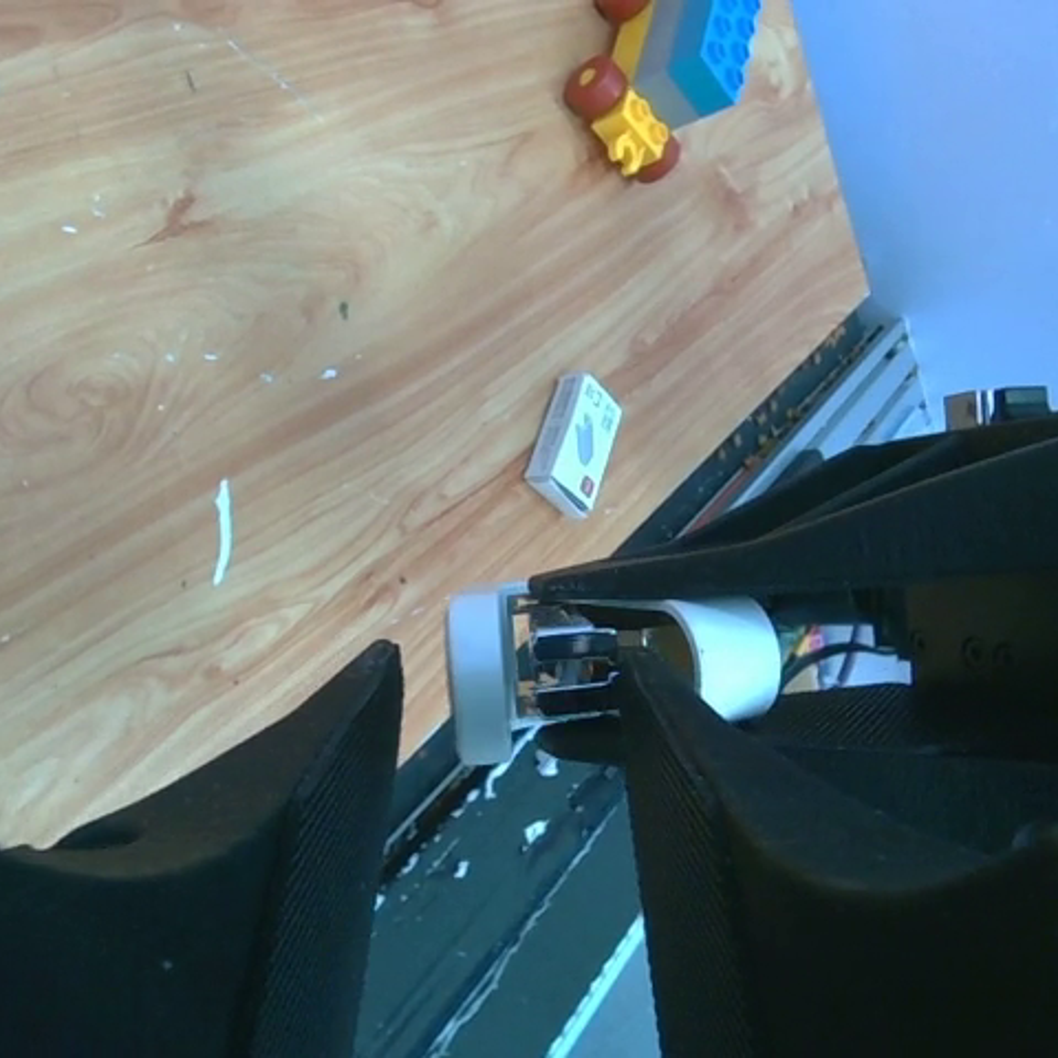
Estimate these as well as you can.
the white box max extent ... 6 cm
